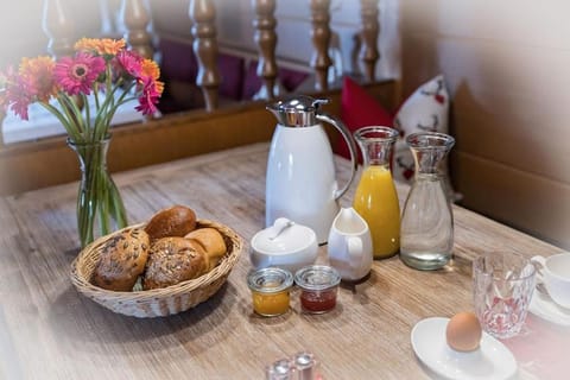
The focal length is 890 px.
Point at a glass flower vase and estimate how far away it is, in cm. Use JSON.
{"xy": [96, 192], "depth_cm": 150.7}
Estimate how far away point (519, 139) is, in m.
2.067
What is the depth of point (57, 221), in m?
1.720
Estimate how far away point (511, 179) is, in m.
2.119
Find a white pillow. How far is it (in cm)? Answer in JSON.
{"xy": [420, 120], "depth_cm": 225.7}
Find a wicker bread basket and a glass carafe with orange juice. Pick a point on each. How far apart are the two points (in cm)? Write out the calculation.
Wicker bread basket: at (156, 296), depth ≈ 128.0 cm
Glass carafe with orange juice: at (378, 190), depth ≈ 147.8 cm
Gap in the image plane ≈ 37.2 cm
Depth gap = 147.8 − 128.0 = 19.8 cm
Distance = √(gap in the image plane² + depth gap²) = √(37.2² + 19.8²) = 42.1 cm
